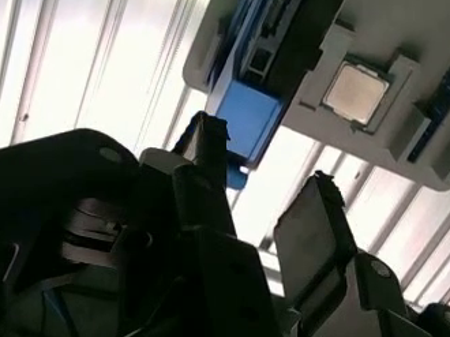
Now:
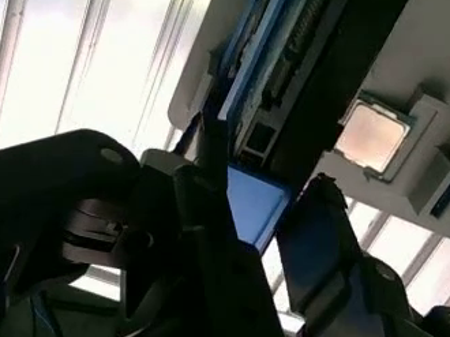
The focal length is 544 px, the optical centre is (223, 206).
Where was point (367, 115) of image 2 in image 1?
[352, 74]
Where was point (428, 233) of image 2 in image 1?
[408, 183]
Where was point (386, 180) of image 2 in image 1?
[370, 132]
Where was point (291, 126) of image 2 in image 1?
[284, 49]
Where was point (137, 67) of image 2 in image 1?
[156, 33]
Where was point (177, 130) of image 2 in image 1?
[190, 89]
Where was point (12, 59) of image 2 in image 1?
[50, 26]
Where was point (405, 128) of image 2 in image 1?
[385, 85]
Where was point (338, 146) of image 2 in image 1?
[327, 101]
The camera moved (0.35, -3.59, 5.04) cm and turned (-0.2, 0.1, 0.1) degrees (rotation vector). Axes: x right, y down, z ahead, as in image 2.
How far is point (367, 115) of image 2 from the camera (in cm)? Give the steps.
Match in image 1: (352, 74)
Lens distortion: small
Corrected for the turn = (352, 74) rotated by (0.2, -0.1, -0.1) degrees = (351, 72)
Shift in y = 72 - 115 = -43 px
Pixels from centre = 72 - 206 = -134 px
Depth = (focal length · move down - pixels from centre · move ahead) / shift = (544 · (-3.59) - (-134) · 5.04) / (-43) = (-1952.96 - (-675.36)) / (-43) = -1277.6 / (-43) = 29.7 cm
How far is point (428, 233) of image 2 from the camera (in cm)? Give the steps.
Match in image 1: (408, 183)
Lens distortion: small
Corrected for the turn = (408, 183) rotated by (0.2, -0.1, -0.1) degrees = (407, 181)
Shift in y = 181 - 233 = -52 px
Pixels from centre = 181 - 206 = -25 px
Depth = (focal length · move down - pixels from centre · move ahead) / shift = (544 · (-3.59) - (-25) · 5.04) / (-52) = (-1952.96 - (-126)) / (-52) = -1826.96 / (-52) = 35.1 cm
